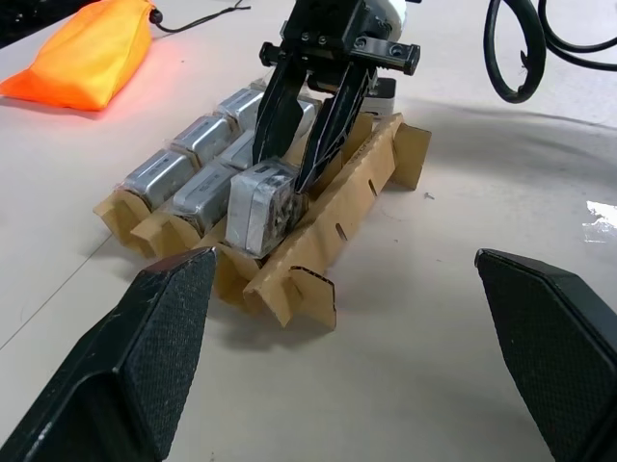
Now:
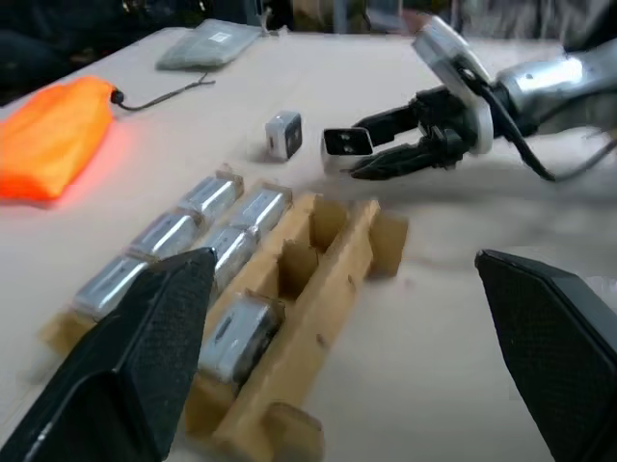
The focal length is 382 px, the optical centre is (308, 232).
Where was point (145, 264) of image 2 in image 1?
[184, 156]
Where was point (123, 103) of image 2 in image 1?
[162, 24]
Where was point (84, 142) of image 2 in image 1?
[126, 58]
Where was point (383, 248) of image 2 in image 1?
[404, 161]
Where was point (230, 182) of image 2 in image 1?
[263, 93]
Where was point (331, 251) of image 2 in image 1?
[355, 157]
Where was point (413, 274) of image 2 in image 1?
[431, 189]
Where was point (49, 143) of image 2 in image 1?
[94, 56]
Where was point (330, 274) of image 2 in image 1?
[352, 174]
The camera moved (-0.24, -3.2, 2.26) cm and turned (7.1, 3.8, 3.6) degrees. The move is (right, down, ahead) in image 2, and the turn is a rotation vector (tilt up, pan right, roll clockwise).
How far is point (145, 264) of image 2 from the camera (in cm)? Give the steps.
Match in image 1: (184, 156)
Lens distortion: small
With the camera's turn undone = (184, 156) rotated by (-7.1, -3.8, -3.6) degrees = (154, 212)
Disparity in y = 212 - 264 = -52 px
Pixels from centre = 212 - 232 = -20 px
Depth = (focal length * move down - pixels from centre * move ahead) / disparity = (382 * (-3.2) - (-20) * 2.26) / (-52) = (-1222.4 - (-45.2)) / (-52) = -1177.2 / (-52) = 22.6 cm
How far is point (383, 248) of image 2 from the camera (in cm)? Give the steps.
Match in image 1: (404, 161)
Lens distortion: small
With the camera's turn undone = (404, 161) rotated by (-7.1, -3.8, -3.6) degrees = (373, 205)
Disparity in y = 205 - 248 = -43 px
Pixels from centre = 205 - 232 = -27 px
Depth = (focal length * move down - pixels from centre * move ahead) / disparity = (382 * (-3.2) - (-27) * 2.26) / (-43) = (-1222.4 - (-61.02)) / (-43) = -1161.38 / (-43) = 27.0 cm
